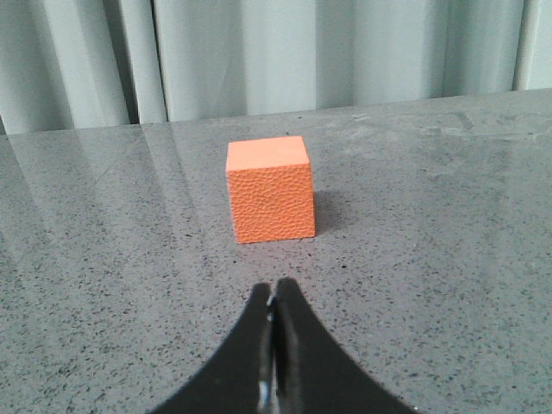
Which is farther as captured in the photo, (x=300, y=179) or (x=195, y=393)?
(x=300, y=179)

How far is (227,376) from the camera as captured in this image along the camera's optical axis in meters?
0.073

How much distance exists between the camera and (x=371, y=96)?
0.661 meters

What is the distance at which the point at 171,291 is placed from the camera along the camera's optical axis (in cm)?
27.1

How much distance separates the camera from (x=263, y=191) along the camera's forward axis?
29.7cm

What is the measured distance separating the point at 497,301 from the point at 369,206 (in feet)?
0.436

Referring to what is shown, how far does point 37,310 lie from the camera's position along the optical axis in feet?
0.870

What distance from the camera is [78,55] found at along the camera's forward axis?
0.620 metres

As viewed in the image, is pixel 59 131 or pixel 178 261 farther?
pixel 59 131

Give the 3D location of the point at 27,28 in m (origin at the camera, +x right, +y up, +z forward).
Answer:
(-0.366, 0.252, 0.638)

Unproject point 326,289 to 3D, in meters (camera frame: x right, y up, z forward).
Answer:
(0.033, -0.056, 0.259)

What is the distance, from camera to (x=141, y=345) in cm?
23.0

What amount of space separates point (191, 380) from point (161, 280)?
0.219 metres

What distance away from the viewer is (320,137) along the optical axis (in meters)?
0.530

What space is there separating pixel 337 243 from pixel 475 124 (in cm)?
31.5

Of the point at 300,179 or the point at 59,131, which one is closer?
the point at 300,179

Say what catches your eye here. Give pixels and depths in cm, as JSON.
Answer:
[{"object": "pebbled orange cube", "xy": [268, 190], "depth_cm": 29.7}]

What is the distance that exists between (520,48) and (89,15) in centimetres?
62.1
